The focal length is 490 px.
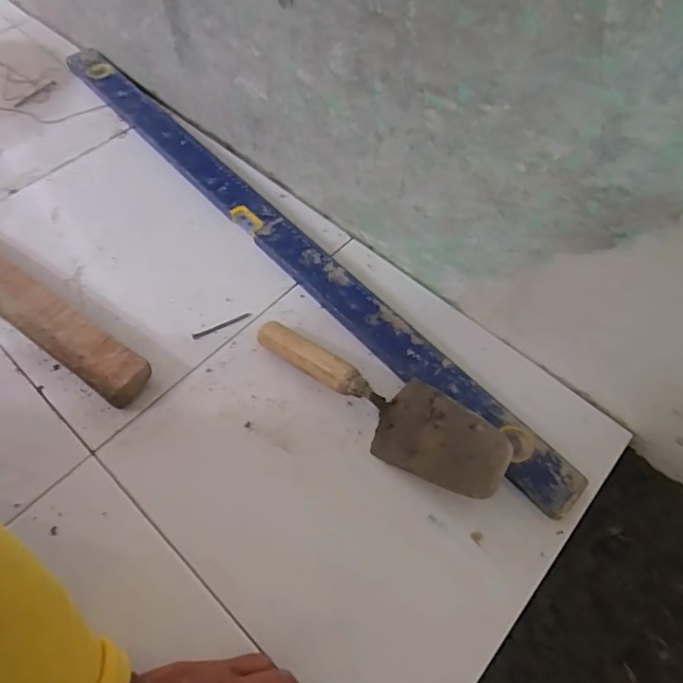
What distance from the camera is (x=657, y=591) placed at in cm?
48.4

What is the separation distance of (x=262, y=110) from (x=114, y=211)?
24.8 cm

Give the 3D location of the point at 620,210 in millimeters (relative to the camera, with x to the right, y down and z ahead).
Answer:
(215, -101, 379)

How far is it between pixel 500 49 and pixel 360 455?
0.376 m

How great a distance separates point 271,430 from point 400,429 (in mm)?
136

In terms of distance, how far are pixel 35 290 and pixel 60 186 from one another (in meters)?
0.219

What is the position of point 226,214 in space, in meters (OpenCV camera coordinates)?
(-0.155, -0.170, 0.657)

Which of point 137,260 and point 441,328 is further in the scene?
point 137,260

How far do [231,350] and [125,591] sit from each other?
0.846ft

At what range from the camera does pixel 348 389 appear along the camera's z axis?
496 millimetres

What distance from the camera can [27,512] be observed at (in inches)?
18.54

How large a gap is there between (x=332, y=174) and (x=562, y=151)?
30.0cm

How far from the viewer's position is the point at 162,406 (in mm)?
528

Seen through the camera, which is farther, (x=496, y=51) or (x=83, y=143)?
(x=83, y=143)

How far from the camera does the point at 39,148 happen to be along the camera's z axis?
74.7 centimetres

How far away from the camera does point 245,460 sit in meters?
0.501

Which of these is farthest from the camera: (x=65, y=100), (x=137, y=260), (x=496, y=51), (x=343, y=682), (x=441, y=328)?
(x=65, y=100)

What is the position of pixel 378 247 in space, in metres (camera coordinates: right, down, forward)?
(0.048, -0.122, 0.637)

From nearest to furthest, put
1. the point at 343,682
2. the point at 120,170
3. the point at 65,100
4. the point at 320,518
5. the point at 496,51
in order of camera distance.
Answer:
the point at 496,51 → the point at 343,682 → the point at 320,518 → the point at 120,170 → the point at 65,100

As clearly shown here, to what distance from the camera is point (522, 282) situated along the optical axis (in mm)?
489

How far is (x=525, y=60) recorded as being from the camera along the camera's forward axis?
0.355 metres

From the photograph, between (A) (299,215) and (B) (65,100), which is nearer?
(A) (299,215)

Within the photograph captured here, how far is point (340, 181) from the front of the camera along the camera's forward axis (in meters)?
0.607
